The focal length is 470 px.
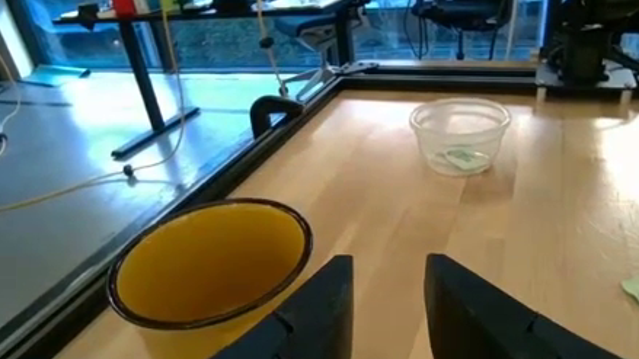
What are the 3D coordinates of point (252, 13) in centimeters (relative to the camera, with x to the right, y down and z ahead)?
(-26.7, -66.7, 193.7)

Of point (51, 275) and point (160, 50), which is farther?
point (160, 50)

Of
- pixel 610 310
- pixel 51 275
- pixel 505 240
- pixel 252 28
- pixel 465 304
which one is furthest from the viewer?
pixel 252 28

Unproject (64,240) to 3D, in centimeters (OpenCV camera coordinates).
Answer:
(-101.1, 24.4, 191.8)

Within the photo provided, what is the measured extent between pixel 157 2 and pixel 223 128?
0.841 meters

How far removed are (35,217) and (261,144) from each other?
6.259ft

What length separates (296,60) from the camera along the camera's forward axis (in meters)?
3.257

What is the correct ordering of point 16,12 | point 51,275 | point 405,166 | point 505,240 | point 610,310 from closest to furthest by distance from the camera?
point 610,310, point 505,240, point 405,166, point 51,275, point 16,12

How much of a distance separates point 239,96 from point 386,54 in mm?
1047

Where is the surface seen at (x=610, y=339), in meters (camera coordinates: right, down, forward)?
(0.186, 0.102, 0.285)

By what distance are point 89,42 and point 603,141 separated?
13.090 ft

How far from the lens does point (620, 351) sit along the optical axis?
0.907 feet

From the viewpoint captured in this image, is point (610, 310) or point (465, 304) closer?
point (465, 304)

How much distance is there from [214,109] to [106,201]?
1.081 m

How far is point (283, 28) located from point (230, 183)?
225.2 centimetres

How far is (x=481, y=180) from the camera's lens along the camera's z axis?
0.482 m

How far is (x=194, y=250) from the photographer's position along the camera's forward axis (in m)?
0.300

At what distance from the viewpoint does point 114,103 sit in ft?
11.088

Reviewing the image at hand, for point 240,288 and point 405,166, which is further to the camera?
point 405,166

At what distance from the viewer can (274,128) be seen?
63.7 cm

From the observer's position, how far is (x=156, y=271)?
0.282m

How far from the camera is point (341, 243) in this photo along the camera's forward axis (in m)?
0.416

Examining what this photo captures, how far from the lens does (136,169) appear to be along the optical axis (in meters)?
2.439
